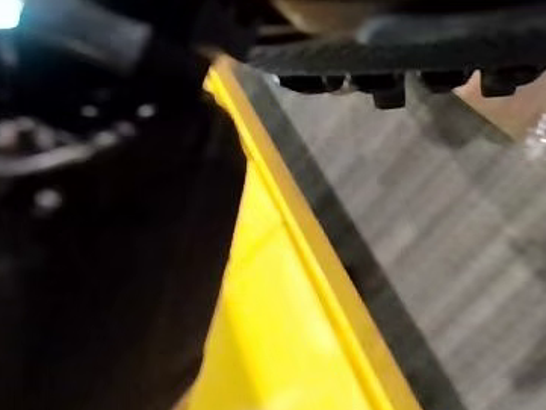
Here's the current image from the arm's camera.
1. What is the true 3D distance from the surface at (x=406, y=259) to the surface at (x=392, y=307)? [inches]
3.4 inches or so.
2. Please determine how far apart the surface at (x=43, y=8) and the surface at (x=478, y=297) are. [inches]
Roughly 28.8 inches.
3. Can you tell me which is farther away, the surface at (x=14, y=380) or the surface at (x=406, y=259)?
The surface at (x=406, y=259) is farther.
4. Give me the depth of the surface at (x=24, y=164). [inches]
Depth: 1.7 inches.
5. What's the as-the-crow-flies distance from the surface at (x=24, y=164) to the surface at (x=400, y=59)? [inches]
It's about 2.1 inches.
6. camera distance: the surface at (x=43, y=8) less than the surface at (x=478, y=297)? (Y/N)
Y
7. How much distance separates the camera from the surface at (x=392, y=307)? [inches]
30.8 inches from the camera.
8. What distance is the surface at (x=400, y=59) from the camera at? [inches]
2.8 inches.
